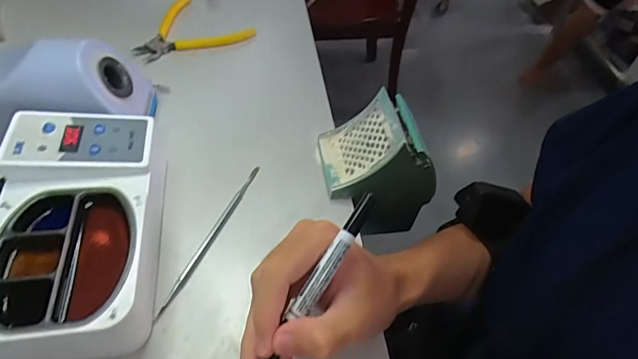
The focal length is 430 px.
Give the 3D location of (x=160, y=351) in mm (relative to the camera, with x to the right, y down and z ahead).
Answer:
(-115, 124, 310)

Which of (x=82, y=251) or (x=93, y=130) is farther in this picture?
(x=93, y=130)

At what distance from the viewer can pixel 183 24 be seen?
0.865 meters

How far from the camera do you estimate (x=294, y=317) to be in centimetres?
24.9

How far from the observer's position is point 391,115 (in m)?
0.389

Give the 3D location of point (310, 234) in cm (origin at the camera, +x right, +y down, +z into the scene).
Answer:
(-0.5, 3.4, 26.7)

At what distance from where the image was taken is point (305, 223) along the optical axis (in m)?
0.286

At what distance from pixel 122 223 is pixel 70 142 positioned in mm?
82

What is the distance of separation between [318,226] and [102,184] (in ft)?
0.600

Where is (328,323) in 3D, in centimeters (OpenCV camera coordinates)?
(0.6, 8.2, 24.4)

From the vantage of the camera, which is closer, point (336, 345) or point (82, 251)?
point (336, 345)

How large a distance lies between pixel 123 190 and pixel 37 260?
0.076m

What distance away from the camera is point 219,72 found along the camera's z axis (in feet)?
2.213

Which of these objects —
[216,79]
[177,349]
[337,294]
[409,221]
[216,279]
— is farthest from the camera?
[216,79]

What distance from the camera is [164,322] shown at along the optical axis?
0.324m

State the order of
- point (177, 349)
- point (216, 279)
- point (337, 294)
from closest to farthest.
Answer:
point (337, 294)
point (177, 349)
point (216, 279)

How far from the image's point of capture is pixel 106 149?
351 millimetres

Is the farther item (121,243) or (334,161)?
(334,161)

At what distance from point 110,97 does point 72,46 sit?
52 millimetres

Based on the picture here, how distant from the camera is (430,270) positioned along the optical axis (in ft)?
1.081

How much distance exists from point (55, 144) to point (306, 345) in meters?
0.259

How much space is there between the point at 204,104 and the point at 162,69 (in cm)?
13.1

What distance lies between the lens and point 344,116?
219.7 centimetres
